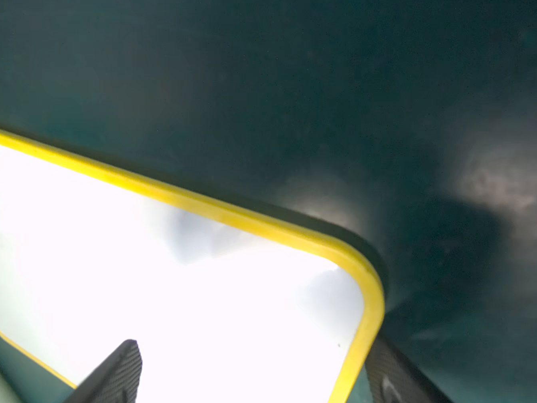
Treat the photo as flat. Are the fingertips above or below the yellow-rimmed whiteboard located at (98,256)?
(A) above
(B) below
B

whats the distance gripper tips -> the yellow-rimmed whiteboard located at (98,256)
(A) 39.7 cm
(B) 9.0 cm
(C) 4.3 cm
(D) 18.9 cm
B

